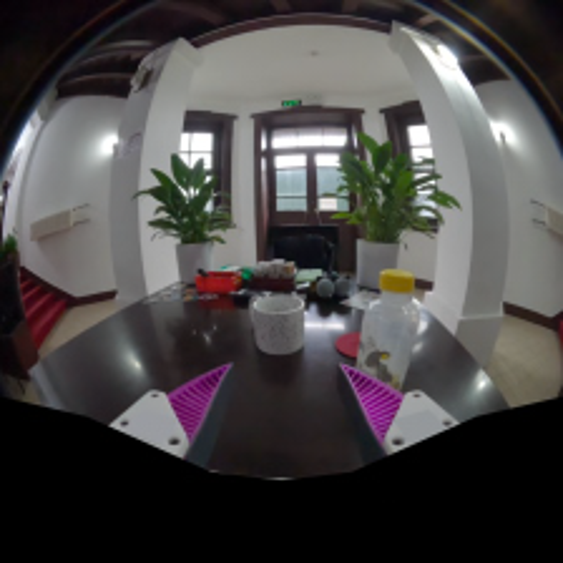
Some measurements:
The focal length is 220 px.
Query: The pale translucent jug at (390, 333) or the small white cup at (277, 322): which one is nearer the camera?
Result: the pale translucent jug
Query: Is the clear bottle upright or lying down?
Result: Upright.
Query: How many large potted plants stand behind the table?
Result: There are two large potted plants behind the table.
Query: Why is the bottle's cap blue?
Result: It isn't blue; the cap is yellow.
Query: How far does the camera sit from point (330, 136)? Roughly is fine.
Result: about 3180 millimeters
